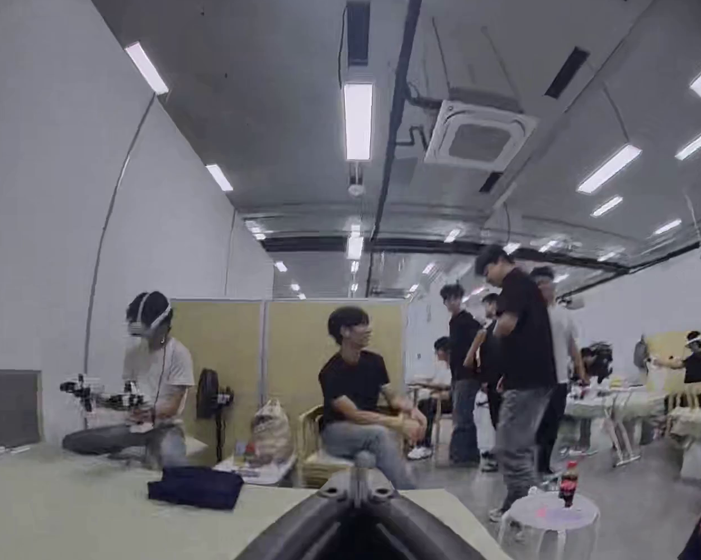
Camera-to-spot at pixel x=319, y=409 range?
5.8 ft
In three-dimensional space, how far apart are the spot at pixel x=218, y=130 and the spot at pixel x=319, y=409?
19.1 ft
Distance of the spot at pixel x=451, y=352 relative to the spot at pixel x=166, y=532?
9.7 ft
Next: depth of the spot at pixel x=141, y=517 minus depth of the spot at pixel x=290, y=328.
-5.3 ft
